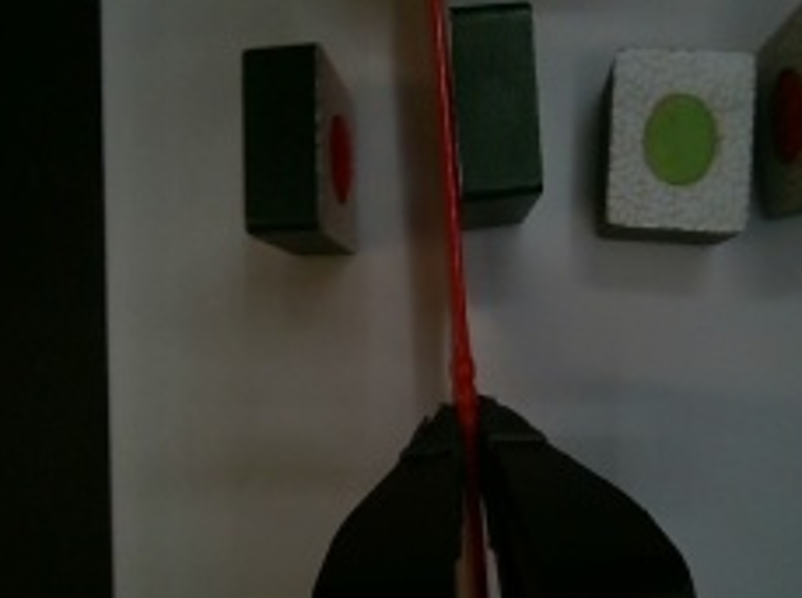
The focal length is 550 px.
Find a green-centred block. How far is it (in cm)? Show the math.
Location: (684, 138)
Opposite edges: (609, 142), (752, 148)
Size in the image = sqrt((752 - 609)^2 + (148 - 142)^2) = 143 px
Real size ≈ 3.4 cm
Depth = focal length * real size / size in the image = 550 * 3.4 / 143 = 13.1 cm
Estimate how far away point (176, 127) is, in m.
0.156
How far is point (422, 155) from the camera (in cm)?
15.0
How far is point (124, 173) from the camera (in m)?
0.158
